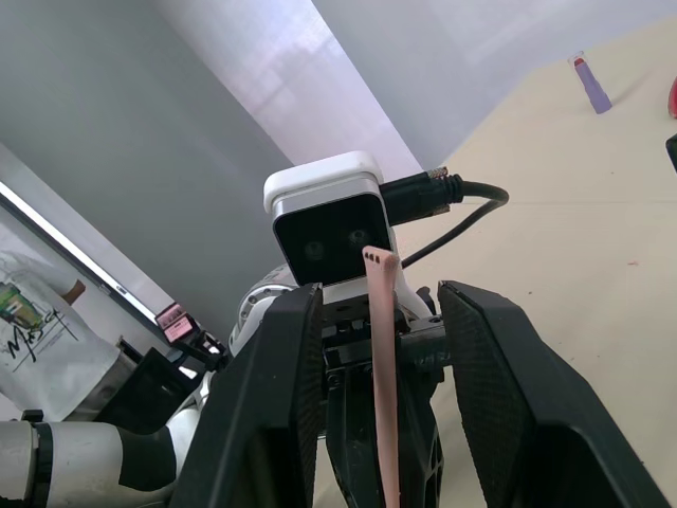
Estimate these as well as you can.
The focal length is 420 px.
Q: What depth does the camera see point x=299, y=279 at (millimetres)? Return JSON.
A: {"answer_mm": 170}
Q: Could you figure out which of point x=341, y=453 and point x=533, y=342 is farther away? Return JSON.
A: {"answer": "point x=341, y=453"}
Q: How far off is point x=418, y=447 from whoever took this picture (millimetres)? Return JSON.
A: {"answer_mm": 119}
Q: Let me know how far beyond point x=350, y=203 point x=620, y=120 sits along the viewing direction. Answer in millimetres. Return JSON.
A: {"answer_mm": 320}
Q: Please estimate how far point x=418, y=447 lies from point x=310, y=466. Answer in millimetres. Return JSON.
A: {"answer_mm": 61}
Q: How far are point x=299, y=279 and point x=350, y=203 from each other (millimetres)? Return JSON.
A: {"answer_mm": 39}
